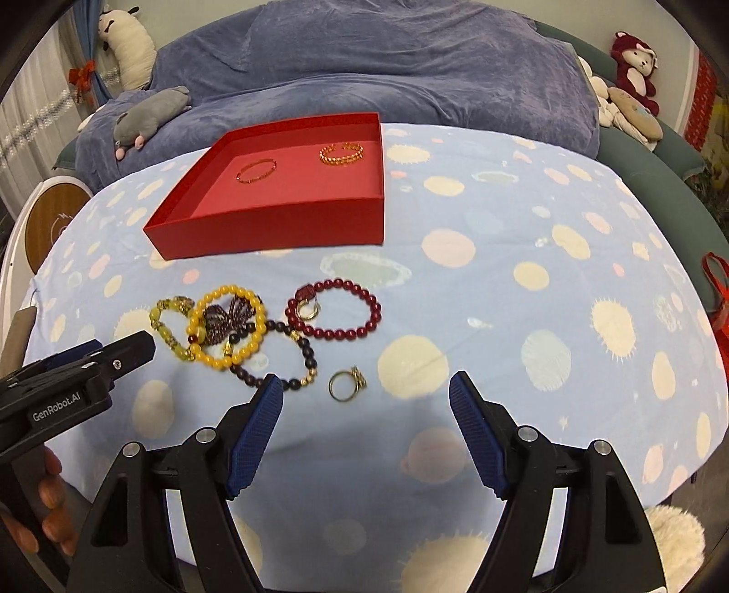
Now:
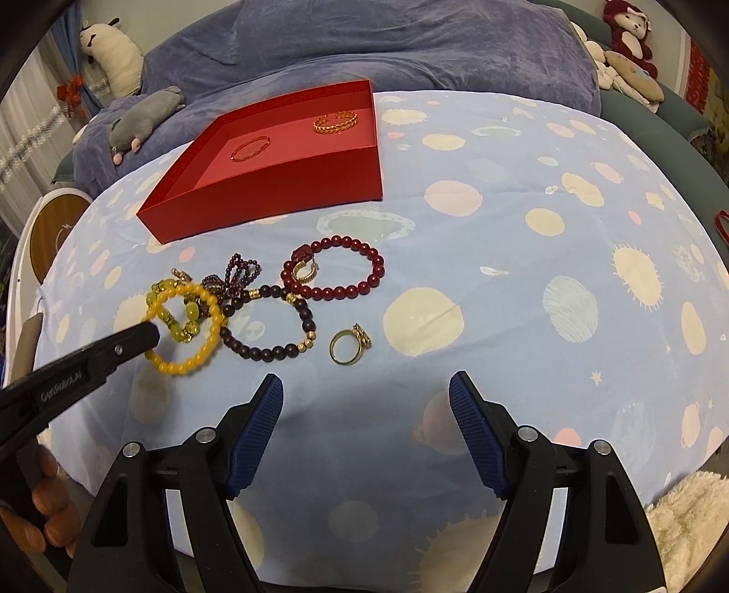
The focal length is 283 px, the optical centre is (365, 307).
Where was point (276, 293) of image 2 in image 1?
[280, 329]
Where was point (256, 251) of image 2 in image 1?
[260, 285]
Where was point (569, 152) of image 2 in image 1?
[563, 201]
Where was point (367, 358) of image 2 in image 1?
[362, 398]
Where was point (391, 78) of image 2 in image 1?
[396, 104]
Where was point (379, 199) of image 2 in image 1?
[380, 243]
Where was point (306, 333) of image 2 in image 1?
[308, 370]
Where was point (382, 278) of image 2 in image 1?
[378, 324]
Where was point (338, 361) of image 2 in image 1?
[336, 398]
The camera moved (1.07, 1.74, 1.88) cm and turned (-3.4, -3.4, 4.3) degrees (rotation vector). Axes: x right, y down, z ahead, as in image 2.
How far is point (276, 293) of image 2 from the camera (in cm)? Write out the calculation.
Same point in image 1: (280, 329)
Lens distortion: small
Without the rotation = (280, 329) rotated by (3.4, 3.4, -4.3) degrees = (299, 318)
Parallax in y = 318 - 293 = 25 px
Pixels from centre = 318 - 307 = 11 px
Depth = (focal length × move down - pixels from centre × move ahead) / parallax = (283 × 1.74 - 11 × 1.88) / 25 = (492.42 - 20.68) / 25 = 471.74 / 25 = 18.9 cm
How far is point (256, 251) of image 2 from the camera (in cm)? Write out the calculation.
Same point in image 1: (260, 285)
Lens distortion: too large to triangulate
Depth ≈ 20.9 cm
